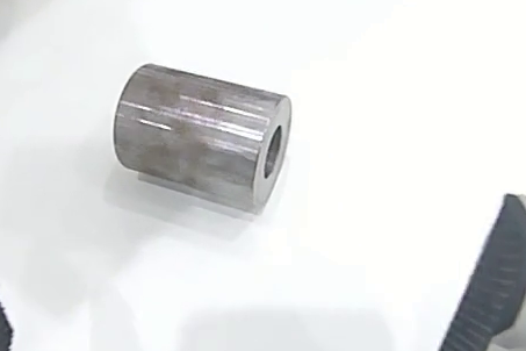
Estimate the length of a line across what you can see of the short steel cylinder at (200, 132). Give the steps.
Actual span: about 3.8 cm
Opposite edges: (186, 192), (213, 78)
Apparent span = sqrt((213 - 186)^2 + (192 - 78)^2) = 117 px
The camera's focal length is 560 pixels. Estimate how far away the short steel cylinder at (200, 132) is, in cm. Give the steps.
Distance from the camera = focal length * actual span / apparent span = 560 * 3.8 / 117 = 18.2 cm
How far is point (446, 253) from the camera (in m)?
0.182
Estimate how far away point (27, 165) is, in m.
0.217
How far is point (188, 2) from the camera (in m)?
0.239
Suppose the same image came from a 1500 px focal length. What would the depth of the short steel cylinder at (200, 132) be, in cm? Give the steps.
Distance from the camera = focal length * actual span / apparent span = 1500 * 3.8 / 117 = 48.7 cm
